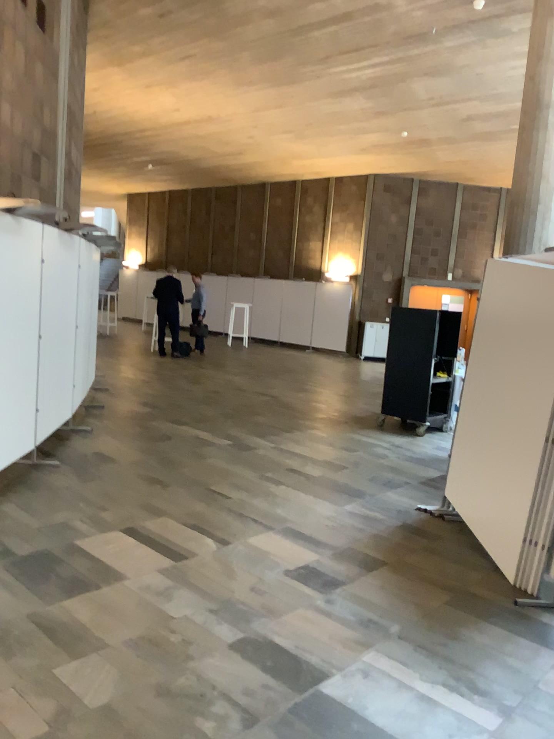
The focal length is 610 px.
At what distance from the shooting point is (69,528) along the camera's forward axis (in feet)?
12.3

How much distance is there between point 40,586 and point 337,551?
5.59ft

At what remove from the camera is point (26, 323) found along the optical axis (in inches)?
179

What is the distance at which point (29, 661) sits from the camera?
2.45 m

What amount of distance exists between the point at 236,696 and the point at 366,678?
21.8 inches

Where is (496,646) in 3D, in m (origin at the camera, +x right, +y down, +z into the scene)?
(1.01, 1.29, 2.83)

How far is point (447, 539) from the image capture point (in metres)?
4.09

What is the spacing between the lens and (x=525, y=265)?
379cm

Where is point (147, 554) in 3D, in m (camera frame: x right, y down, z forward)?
(-0.75, 1.06, 3.49)

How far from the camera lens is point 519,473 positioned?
347 centimetres

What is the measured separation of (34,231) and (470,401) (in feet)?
11.3

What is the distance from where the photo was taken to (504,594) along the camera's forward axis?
3.37 meters

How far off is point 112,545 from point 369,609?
4.96ft

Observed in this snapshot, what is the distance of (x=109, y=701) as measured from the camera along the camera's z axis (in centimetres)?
227

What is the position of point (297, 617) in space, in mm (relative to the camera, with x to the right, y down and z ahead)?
(91, 1205, 2945)

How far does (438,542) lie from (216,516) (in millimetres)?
1489

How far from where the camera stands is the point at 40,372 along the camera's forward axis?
4.98 metres

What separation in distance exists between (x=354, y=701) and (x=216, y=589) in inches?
39.3
